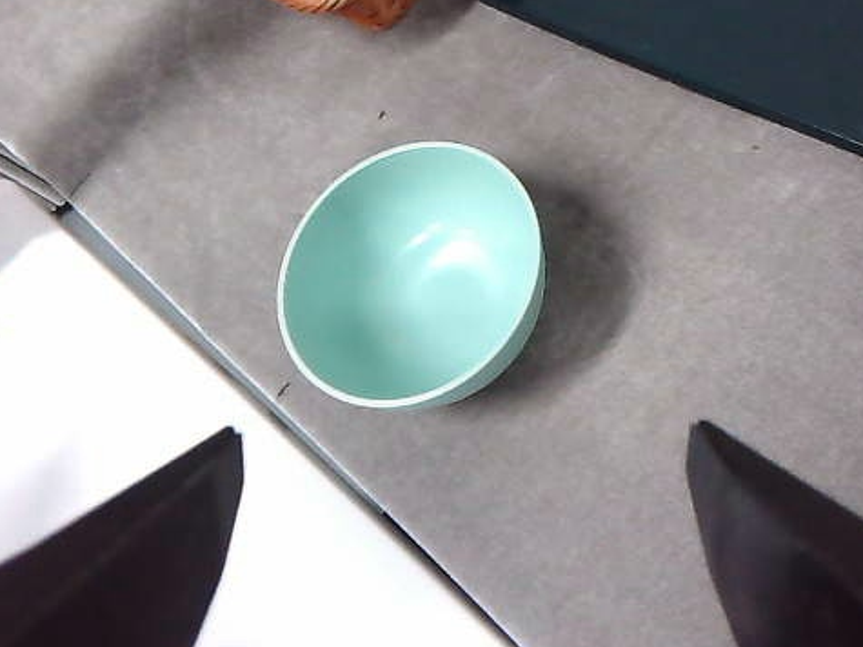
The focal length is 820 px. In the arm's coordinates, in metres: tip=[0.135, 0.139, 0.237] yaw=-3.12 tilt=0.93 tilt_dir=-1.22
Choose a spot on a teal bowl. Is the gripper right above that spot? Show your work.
Teal bowl: at (411, 269)
Going straight down, the gripper lands at: (701, 599)
Offset right in the image ≈ -0.116 m
Offset up in the image ≈ 0.150 m
Image right, in the arm's axes = (cos(yaw), sin(yaw)) = (cos(-3.12), sin(-3.12)) = (-1.000, -0.022)
Image up, in the arm's axes = (-sin(yaw), cos(yaw)) = (0.022, -1.000)
Move = offset right × image right + offset up × image up = -0.116 × (-1.000, -0.022) + 0.150 × (0.022, -1.000) = (0.119, -0.147) m
Goal = tip + move = (0.135, 0.139) + (0.119, -0.147) = (0.254, -0.008) m
Distance to move = √(0.119² + (-0.147)²) = 0.189 m
Lined up (within 0.02 m)? 0.189 ≥ 0.02, so no
